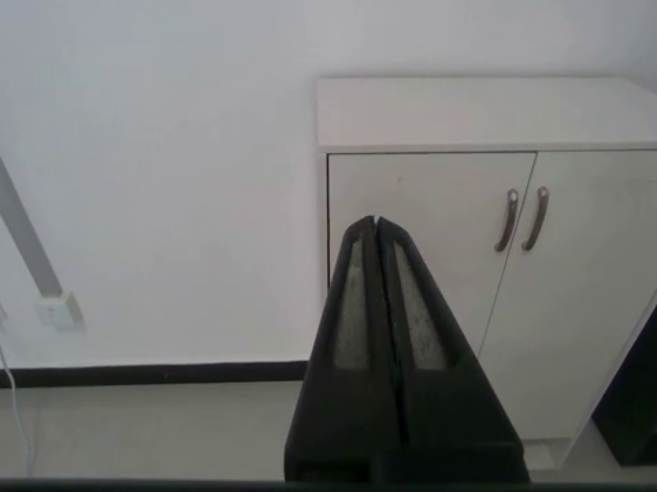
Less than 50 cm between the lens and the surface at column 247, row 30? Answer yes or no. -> No
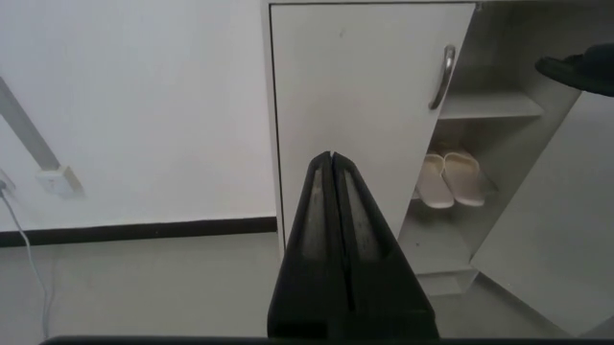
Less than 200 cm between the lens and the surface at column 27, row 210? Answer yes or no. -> Yes
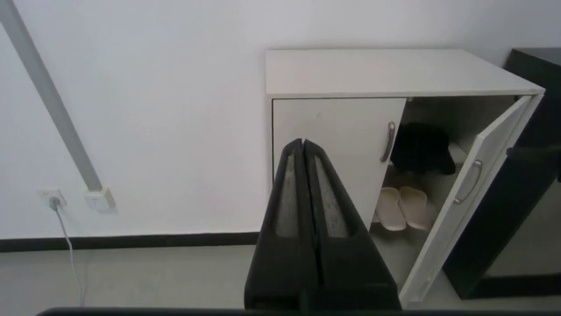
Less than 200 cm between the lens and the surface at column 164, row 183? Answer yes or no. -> Yes
